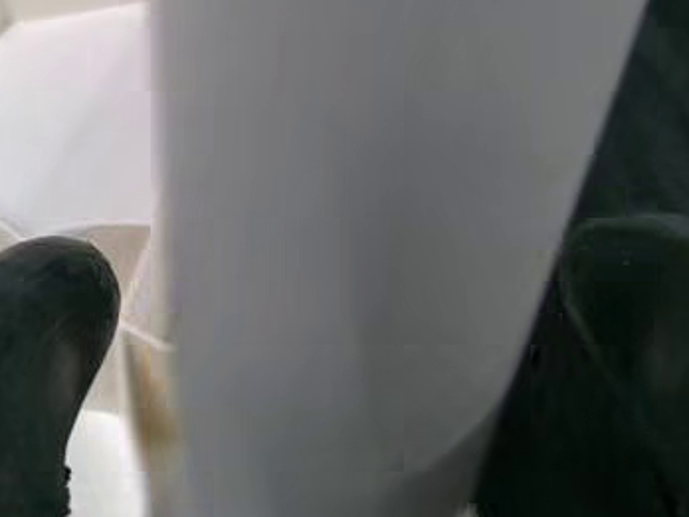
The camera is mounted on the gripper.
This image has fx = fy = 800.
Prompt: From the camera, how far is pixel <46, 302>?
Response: about 8.0 cm

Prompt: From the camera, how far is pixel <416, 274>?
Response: about 7.8 cm

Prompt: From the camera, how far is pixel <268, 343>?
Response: about 7.2 cm

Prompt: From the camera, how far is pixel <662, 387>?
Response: about 8.5 cm

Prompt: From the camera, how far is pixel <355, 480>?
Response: about 8.3 cm

